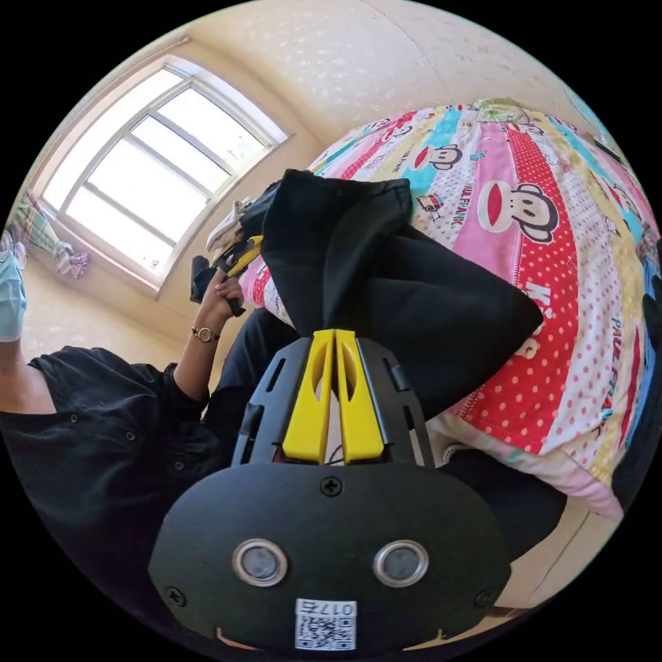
I want to know how far the spot at (363, 367) is from the camera. (in centimetres)

About 9.3 centimeters.

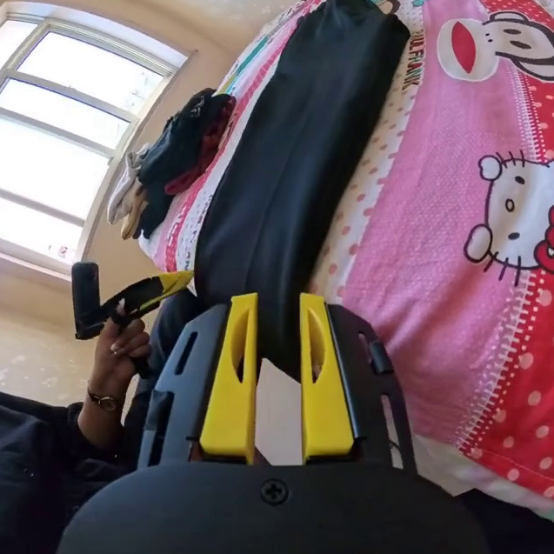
I want to know how far the spot at (100, 188) is from the camera. (in centimetres)

About 130.4 centimeters.

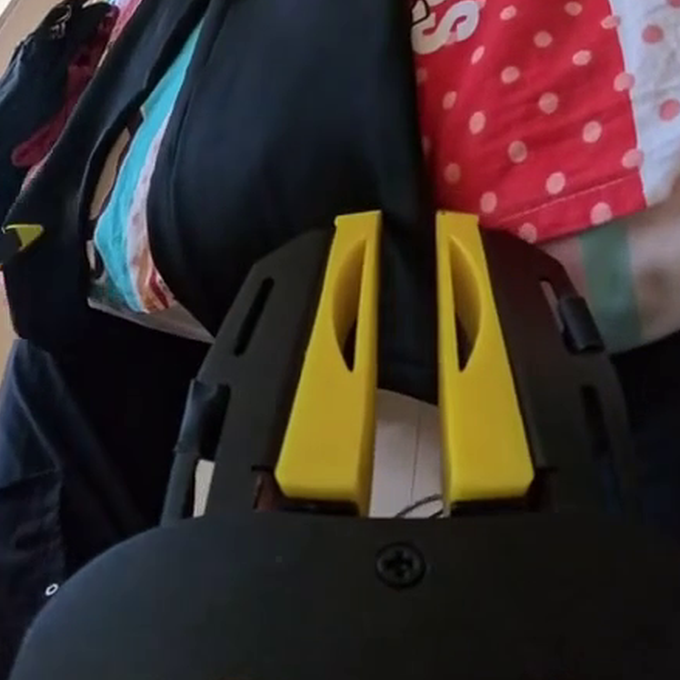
I want to know how far the spot at (59, 50) is from the camera. (in centimetres)

About 56.3 centimeters.

